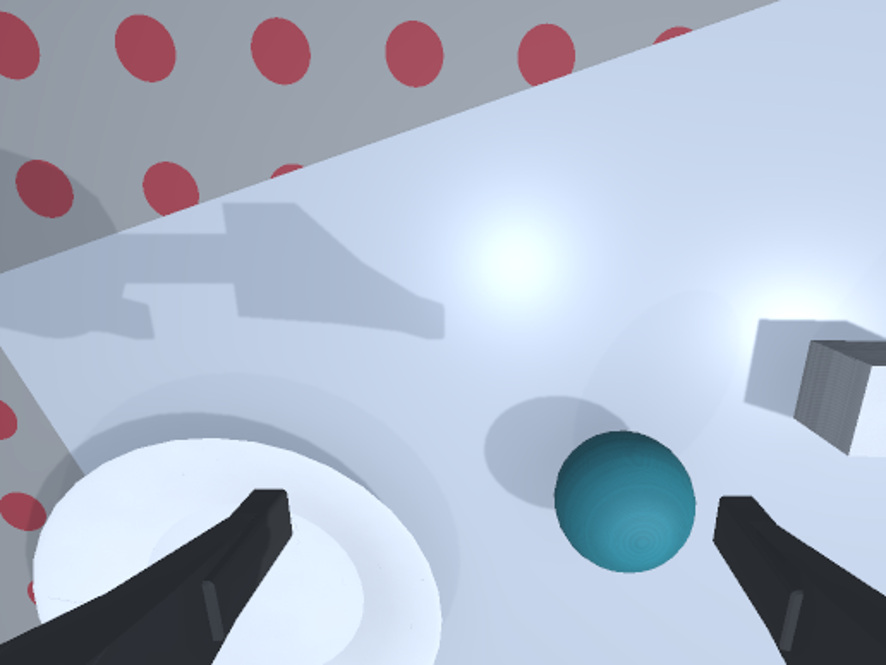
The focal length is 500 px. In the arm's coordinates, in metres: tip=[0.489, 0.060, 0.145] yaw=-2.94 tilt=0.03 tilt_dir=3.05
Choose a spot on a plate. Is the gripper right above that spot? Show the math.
Plate: at (304, 621)
Where the gripper would land: (497, 379)
Gap right in the picture ≈ -0.097 m
Gap up in the picture ≈ -0.130 m
Picture right, in the arm's axes = (cos(yaw), sin(yaw)) = (cos(-2.94), sin(-2.94)) = (-0.980, -0.200)
Picture up, in the arm's axes = (-sin(yaw), cos(yaw)) = (0.200, -0.980)
Move = gap right · picture right + gap up · picture up = -0.097 · (-0.980, -0.200) + (-0.130) · (0.200, -0.980) = (0.069, 0.147) m
Target = tip + move = (0.489, 0.060) + (0.069, 0.147) = (0.558, 0.207) m
Length of the move = √(0.069² + 0.147²) = 0.162 m
Lined up (within 0.02 m)? 0.162 ≥ 0.02, so no
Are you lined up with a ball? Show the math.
Ball: at (625, 502)
Where the gripper would land: (497, 379)
Gap right in the picture ≈ 0.046 m
Gap up in the picture ≈ -0.030 m
Picture right, in the arm's axes = (cos(yaw), sin(yaw)) = (cos(-2.94), sin(-2.94)) = (-0.980, -0.200)
Picture up, in the arm's axes = (-sin(yaw), cos(yaw)) = (0.200, -0.980)
Move = gap right · picture right + gap up · picture up = 0.046 · (-0.980, -0.200) + (-0.030) · (0.200, -0.980) = (-0.051, 0.020) m
Target = tip + move = (0.489, 0.060) + (-0.051, 0.020) = (0.438, 0.080) m
Length of the move = √((-0.051)² + 0.020²) = 0.055 m
Lined up (within 0.02 m)? 0.055 ≥ 0.02, so no
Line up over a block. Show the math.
Block: at (879, 397)
Where the gripper would land: (497, 379)
Gap right in the picture ≈ 0.143 m
Gap up in the picture ≈ 0.005 m (measured parallel to the ground, though from here the point appears below the landing spot)
Picture right, in the arm's axes = (cos(yaw), sin(yaw)) = (cos(-2.94), sin(-2.94)) = (-0.980, -0.200)
Picture up, in the arm's axes = (-sin(yaw), cos(yaw)) = (0.200, -0.980)
Move = gap right · picture right + gap up · picture up = 0.143 · (-0.980, -0.200) + 0.005 · (0.200, -0.980) = (-0.139, -0.034) m
Target = tip + move = (0.489, 0.060) + (-0.139, -0.034) = (0.350, 0.026) m
Length of the move = √((-0.139)² + (-0.034)²) = 0.143 m
Lined up before moving (within 0.02 m)? 0.143 ≥ 0.02, so no
